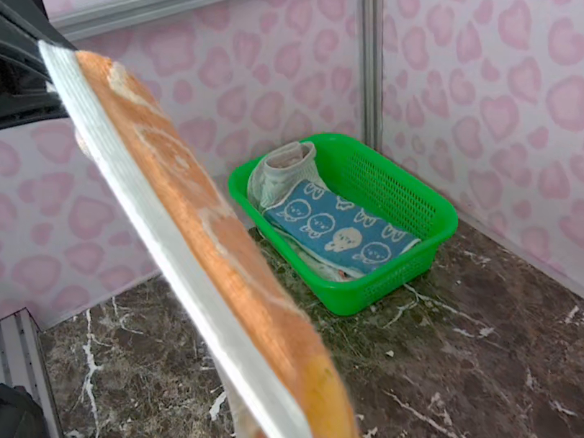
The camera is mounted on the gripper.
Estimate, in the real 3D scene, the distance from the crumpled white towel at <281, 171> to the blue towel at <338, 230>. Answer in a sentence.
They're about 13.8 cm apart.
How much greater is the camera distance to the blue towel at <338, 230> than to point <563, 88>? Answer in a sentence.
It's 16.8 cm farther away.
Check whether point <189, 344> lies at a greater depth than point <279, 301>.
yes
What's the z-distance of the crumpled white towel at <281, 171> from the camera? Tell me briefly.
About 84.2 cm.
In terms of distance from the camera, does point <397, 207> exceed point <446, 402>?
yes
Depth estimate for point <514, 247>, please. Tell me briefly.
Estimated at 81.5 cm.
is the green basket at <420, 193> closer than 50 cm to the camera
no
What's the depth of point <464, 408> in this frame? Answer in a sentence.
The camera is 59.5 cm from point <464, 408>.
